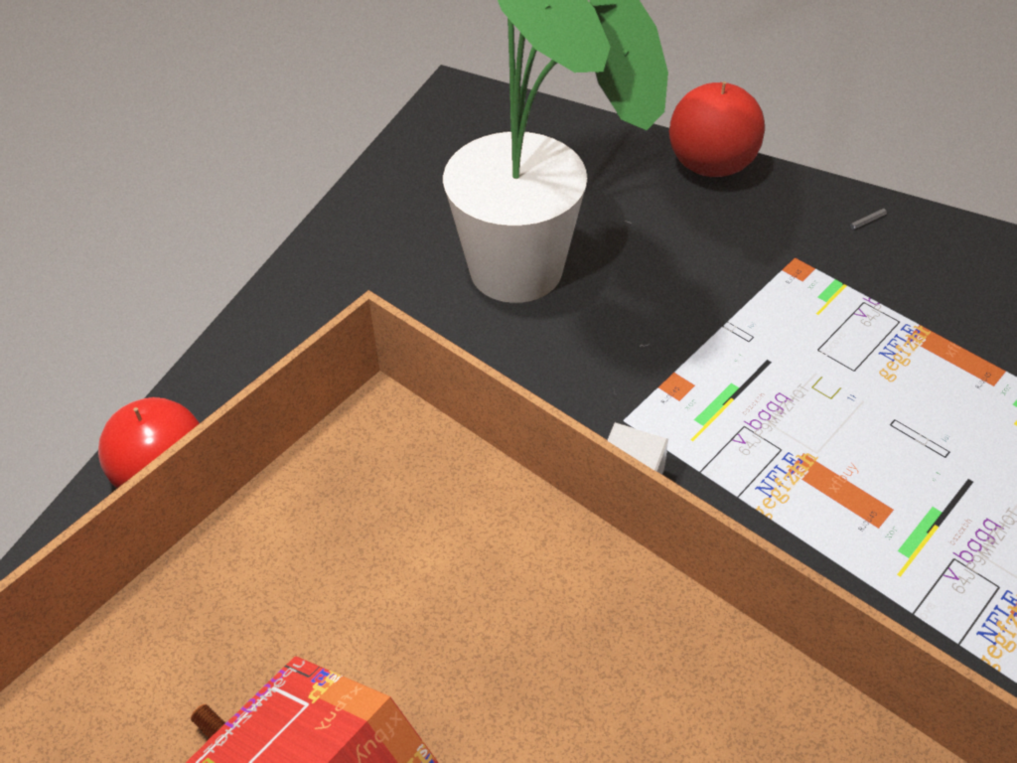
the surface at (23, 542) camera range (centimeters) ... 69.8
the surface at (663, 118) depth (centimeters) ... 215.5
the surface at (843, 107) depth (from camera) (centimeters) ... 216.9
lens-to-surface at (410, 399) distance (centimeters) ... 76.3
